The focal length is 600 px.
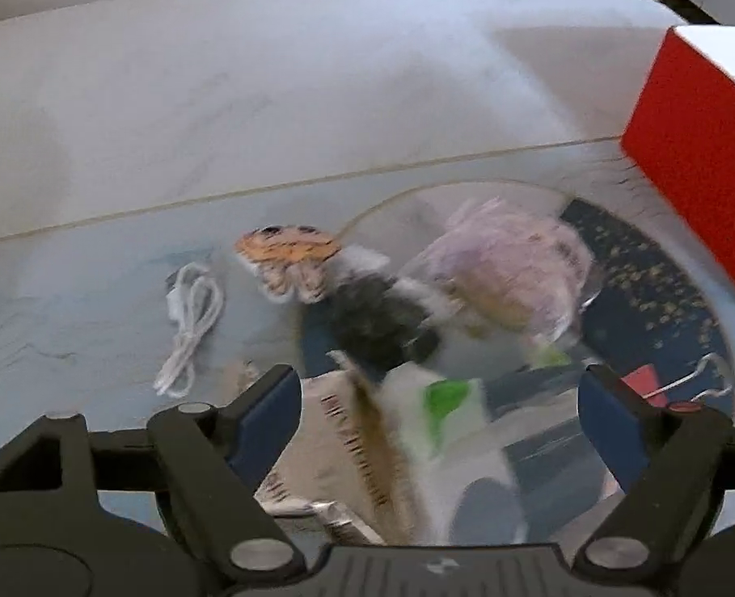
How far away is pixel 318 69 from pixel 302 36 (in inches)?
2.08

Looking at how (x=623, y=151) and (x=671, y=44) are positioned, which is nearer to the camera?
(x=671, y=44)

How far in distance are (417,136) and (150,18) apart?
28.2 cm

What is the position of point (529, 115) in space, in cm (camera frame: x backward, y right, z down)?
(-43.2, 12.1, -13.8)

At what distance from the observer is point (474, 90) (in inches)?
17.54

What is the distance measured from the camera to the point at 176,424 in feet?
0.33

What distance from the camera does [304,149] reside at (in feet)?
1.26

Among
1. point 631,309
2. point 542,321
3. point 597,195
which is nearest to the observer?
point 542,321

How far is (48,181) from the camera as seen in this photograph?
349mm

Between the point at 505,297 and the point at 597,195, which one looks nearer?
the point at 505,297

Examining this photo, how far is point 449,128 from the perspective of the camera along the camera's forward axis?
0.41 meters

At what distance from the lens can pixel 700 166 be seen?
347 mm

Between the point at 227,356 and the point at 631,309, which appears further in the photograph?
the point at 631,309

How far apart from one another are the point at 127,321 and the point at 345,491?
0.504 feet

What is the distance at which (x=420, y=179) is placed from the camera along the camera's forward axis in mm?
377

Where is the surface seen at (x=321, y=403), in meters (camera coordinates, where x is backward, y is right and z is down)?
(-0.221, -0.017, 0.039)

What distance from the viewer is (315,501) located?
0.674ft

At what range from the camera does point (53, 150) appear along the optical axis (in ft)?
1.21

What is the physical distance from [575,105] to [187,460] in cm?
44.8

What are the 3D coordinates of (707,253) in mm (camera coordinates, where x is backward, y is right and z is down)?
(-357, 225, -26)

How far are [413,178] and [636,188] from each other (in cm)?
16.1

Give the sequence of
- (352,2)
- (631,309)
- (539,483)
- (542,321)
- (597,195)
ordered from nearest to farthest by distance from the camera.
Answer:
(539,483), (542,321), (631,309), (597,195), (352,2)

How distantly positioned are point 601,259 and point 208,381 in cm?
23.4
